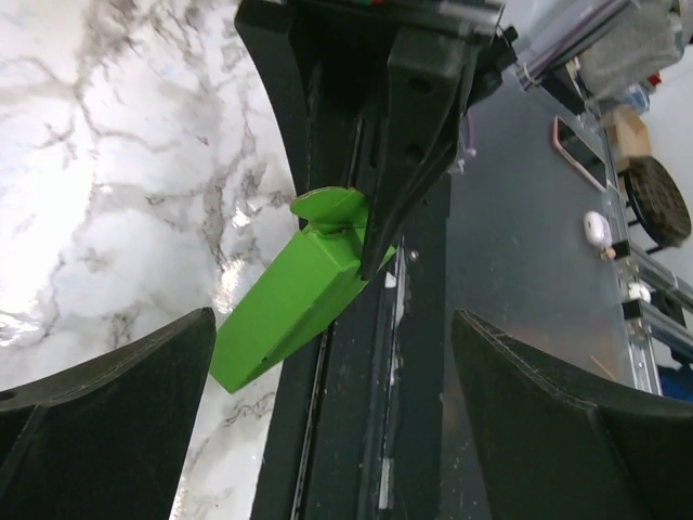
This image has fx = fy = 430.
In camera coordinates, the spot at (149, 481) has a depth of 0.10 m.
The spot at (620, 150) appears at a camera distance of 2.06 m.
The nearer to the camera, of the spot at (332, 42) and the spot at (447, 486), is the spot at (332, 42).
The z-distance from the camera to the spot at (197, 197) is 0.32 m.
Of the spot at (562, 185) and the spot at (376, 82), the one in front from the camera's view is the spot at (376, 82).
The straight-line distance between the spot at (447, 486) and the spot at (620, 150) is 2.24 m.
